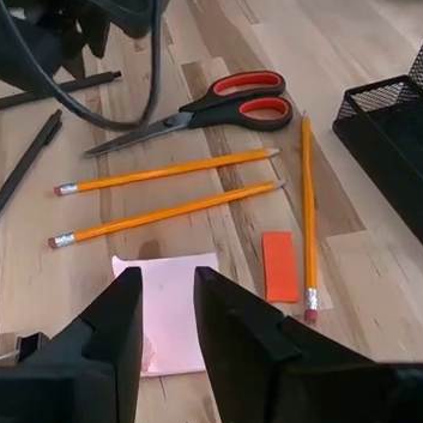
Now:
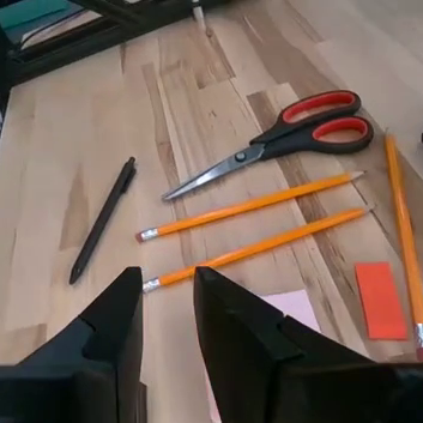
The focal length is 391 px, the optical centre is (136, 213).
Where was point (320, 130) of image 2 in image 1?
[246, 106]
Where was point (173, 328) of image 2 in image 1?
[83, 284]
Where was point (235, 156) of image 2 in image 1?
[164, 121]
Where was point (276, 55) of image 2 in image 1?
[214, 30]
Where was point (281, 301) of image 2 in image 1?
[191, 262]
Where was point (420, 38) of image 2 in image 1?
[342, 36]
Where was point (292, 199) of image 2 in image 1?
[213, 168]
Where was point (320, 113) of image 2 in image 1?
[248, 90]
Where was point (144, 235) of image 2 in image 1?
[63, 189]
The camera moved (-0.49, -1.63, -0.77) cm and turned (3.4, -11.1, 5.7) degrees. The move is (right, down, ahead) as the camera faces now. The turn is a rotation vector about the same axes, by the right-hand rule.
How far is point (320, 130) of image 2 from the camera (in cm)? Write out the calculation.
Match in image 1: (246, 106)
Lens distortion: small
Without the rotation = (246, 106) rotated by (-3.4, 11.1, -5.7) degrees = (320, 109)
Parallax in y = 109 - 130 = -21 px
Pixels from centre = 109 - 213 = -104 px
Depth = (focal length × move down - pixels from centre × move ahead) / parallax = (391 × (-1.63) - (-104) × (-0.77)) / (-21) = (-637.33 - 80.08) / (-21) = -717.41 / (-21) = 34.2 cm
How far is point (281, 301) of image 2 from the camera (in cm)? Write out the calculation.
Match in image 1: (191, 262)
Lens distortion: small
Without the rotation = (191, 262) rotated by (-3.4, 11.1, -5.7) degrees = (278, 279)
Parallax in y = 279 - 301 = -22 px
Pixels from centre = 279 - 213 = 66 px
Depth = (focal length × move down - pixels from centre × move ahead) / parallax = (391 × (-1.63) - 66 × (-0.77)) / (-22) = (-637.33 - (-50.82)) / (-22) = -586.51 / (-22) = 26.7 cm
